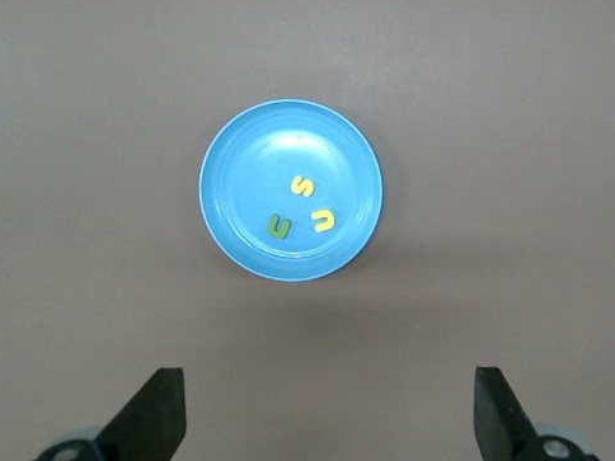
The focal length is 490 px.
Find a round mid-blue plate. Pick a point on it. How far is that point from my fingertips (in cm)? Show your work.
Where the fingertips would meet: at (331, 378), depth ≈ 16.4 cm
Round mid-blue plate: at (291, 192), depth ≈ 55.1 cm
Forward = object depth - fingertip depth = 55.1 - 16.4 = 38.7 cm
Right of the fingertips ≈ -6.9 cm
Down from the fingertips ≈ -6.2 cm
Straight-line distance = √(forward² + right² + down²) = √(38.7² + (-6.9)² + (-6.2)²) = 39.8 cm
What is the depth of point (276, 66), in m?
0.542
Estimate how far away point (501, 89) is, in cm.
54.7
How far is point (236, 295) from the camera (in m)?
0.567
